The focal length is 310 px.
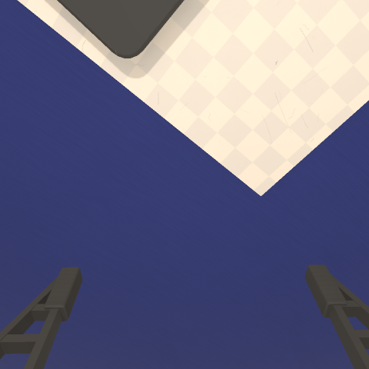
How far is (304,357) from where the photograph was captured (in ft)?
0.878

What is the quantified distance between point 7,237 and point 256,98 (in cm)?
19.2

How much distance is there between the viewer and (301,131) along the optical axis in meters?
0.172

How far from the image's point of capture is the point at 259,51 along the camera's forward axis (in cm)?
15.4

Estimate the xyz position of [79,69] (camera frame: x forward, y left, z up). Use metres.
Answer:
(0.162, 0.055, 0.060)

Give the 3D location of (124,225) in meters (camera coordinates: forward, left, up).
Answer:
(0.209, 0.040, -0.028)

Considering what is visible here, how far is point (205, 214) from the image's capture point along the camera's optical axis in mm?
202

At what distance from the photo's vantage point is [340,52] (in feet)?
0.501

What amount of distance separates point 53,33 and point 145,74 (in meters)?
0.049

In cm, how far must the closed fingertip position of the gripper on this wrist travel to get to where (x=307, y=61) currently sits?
11.7

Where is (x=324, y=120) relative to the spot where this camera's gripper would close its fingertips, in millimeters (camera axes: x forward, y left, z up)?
(43, -73, 71)

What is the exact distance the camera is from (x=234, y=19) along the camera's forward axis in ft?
0.485

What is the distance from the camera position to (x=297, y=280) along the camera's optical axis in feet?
0.742

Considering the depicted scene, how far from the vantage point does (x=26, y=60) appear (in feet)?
0.529

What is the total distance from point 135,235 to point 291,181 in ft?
0.355

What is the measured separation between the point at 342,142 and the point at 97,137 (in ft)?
0.462

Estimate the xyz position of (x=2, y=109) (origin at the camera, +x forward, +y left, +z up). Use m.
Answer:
(0.174, 0.103, 0.043)

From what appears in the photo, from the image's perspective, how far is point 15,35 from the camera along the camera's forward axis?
156 mm

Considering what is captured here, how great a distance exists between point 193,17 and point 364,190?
5.56 inches

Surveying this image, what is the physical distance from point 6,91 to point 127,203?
0.305 feet
